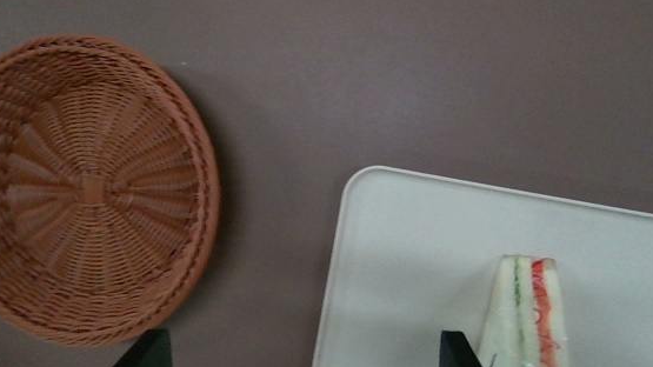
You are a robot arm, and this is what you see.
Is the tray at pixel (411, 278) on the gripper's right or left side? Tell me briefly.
Aligning the TCP with the tray at pixel (411, 278) requires a shift to the right.

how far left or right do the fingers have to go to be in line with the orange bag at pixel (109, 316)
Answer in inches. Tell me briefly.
This image doesn't seem to have an orange bag in it.

